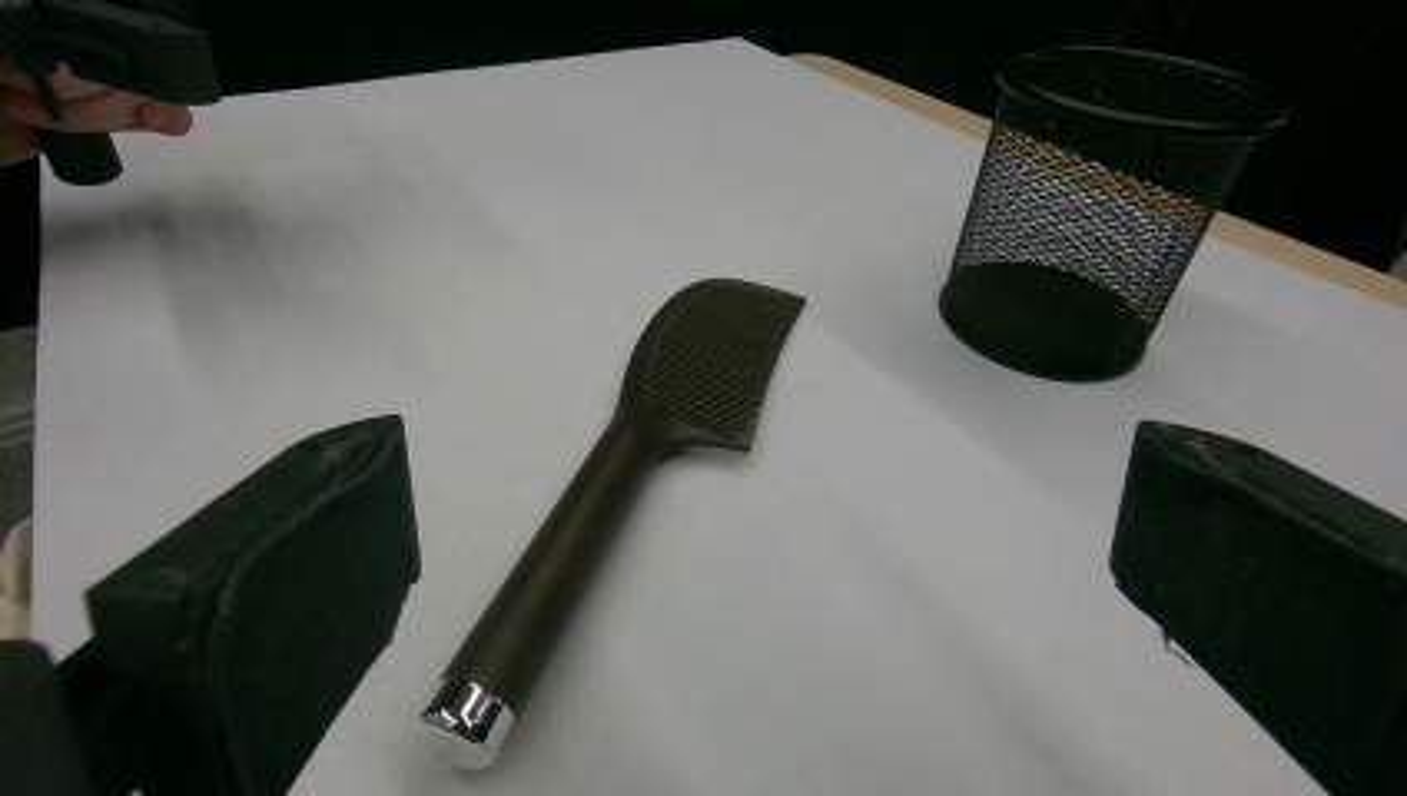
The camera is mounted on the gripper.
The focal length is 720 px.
Operator: Of the two ends of the x-interval covering the comb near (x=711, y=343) and the handle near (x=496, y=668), which, right or left, is set by the handle? Answer in JSON.
Robot: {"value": "left"}
Operator: A robot ignoring depth compares the image sizes of the handle and the comb. Would it underestimate or overestimate the true size of the comb relative to the handle? Answer in JSON.
Robot: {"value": "underestimate"}
Operator: If the comb should be pushed away from the handle, do the fingers go on its left or right side in the camera image? Answer in JSON.
Robot: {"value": "left"}
Operator: If this photo were printed across a two-page spread, which page would the cup be on, left or right? Answer in JSON.
Robot: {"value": "right"}
